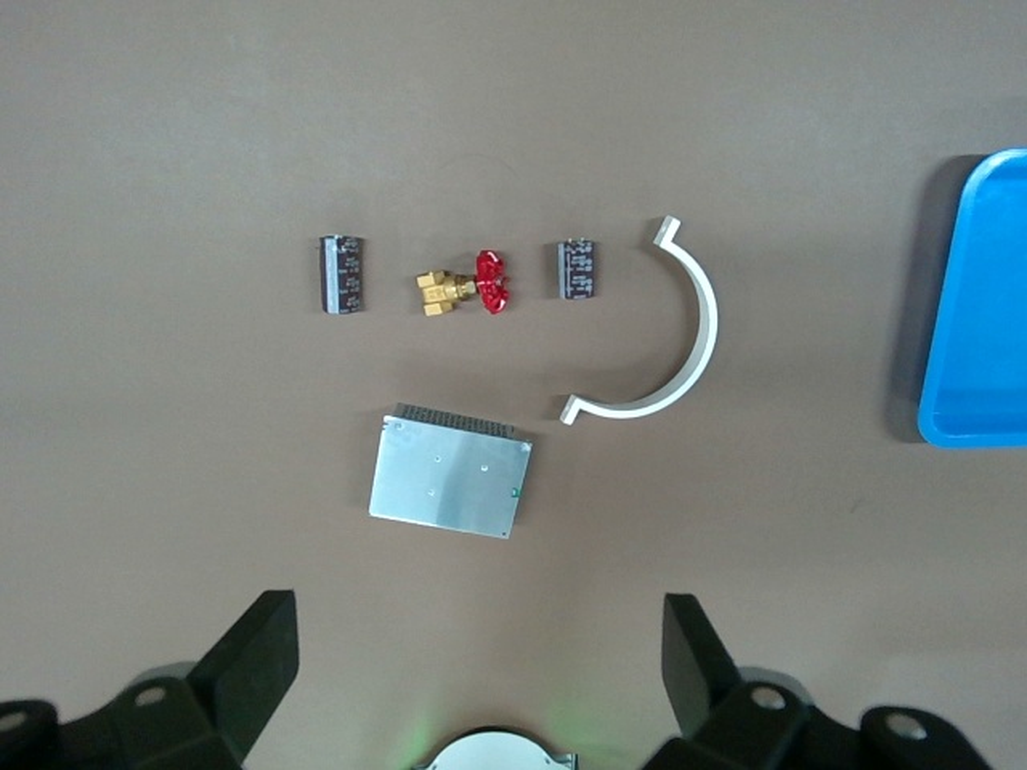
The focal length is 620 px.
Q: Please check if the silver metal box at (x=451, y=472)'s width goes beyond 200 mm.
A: No
